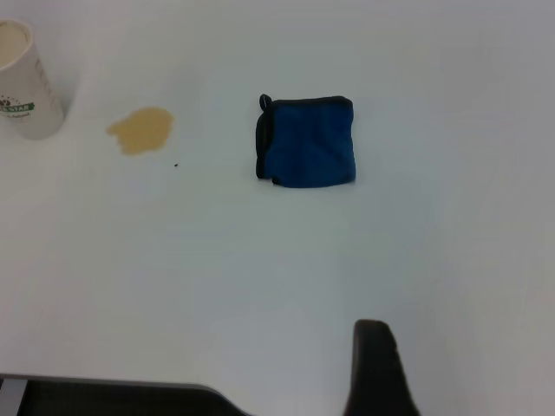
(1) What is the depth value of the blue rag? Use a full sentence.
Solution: The distance from the camera to the blue rag comes out to 59.4cm.
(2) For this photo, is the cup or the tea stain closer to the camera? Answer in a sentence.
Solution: Measured from the camera, the closer of the cup and the tea stain is the cup.
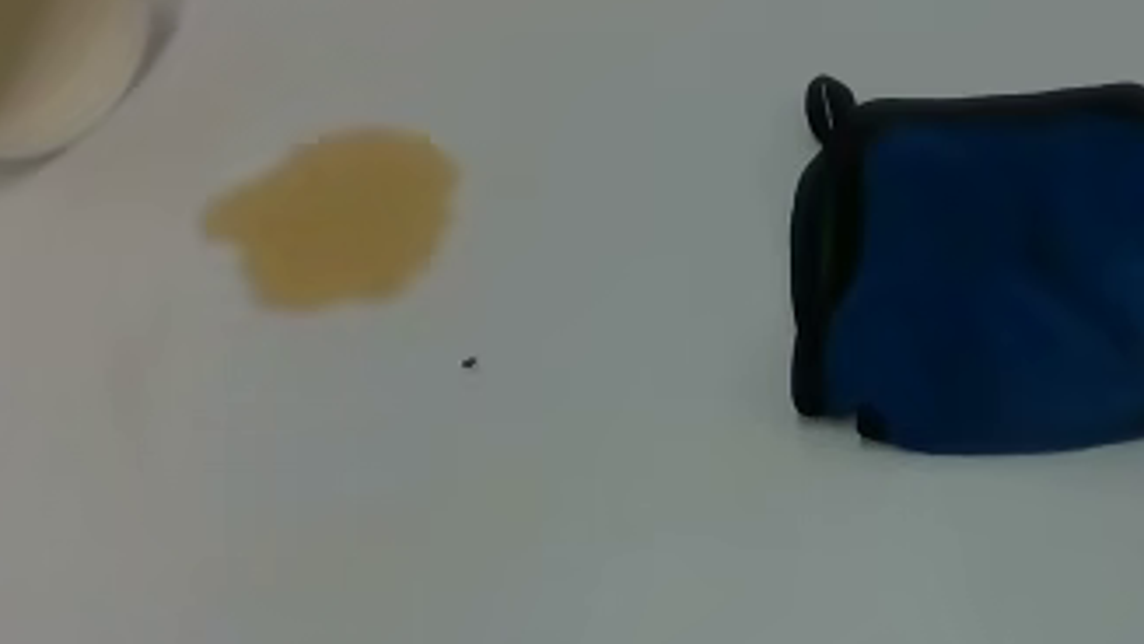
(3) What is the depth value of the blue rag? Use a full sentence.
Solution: The distance from the camera to the blue rag comes out to 59.4cm.
